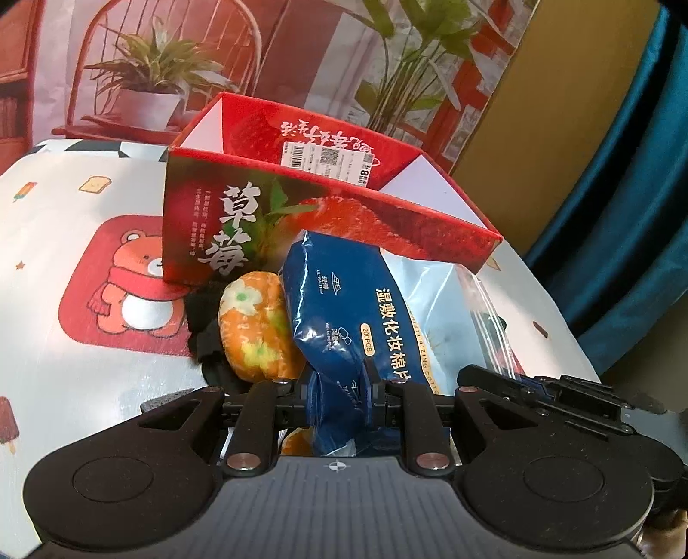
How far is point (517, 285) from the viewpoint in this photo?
53.6cm

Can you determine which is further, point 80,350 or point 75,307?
point 75,307

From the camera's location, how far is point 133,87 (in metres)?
0.462

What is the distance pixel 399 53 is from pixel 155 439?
28.52 inches

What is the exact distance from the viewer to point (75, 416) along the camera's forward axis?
0.153m

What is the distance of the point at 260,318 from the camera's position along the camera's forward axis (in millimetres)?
188

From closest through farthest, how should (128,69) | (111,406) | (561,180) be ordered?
1. (111,406)
2. (128,69)
3. (561,180)

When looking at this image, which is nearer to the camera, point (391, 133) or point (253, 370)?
point (253, 370)

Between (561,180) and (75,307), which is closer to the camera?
(75,307)

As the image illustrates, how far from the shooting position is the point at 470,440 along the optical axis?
0.074 m

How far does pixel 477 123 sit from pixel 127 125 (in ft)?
2.665

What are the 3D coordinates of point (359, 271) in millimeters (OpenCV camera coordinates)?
(12, -12, 193)

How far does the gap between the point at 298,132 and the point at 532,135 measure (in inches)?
23.42

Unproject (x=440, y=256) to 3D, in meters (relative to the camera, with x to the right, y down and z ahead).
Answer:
(0.097, -0.033, 0.295)

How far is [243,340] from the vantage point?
0.577ft

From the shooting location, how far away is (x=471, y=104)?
0.624m

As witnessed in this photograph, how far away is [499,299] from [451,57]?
52.8 cm

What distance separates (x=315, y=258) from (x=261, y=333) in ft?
0.177

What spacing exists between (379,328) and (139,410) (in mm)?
172

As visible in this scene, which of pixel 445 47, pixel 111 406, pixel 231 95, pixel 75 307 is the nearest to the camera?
pixel 111 406

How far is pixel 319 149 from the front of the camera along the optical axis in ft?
1.387

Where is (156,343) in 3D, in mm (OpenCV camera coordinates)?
(-144, 41, 223)

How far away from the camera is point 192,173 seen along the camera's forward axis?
0.201 m
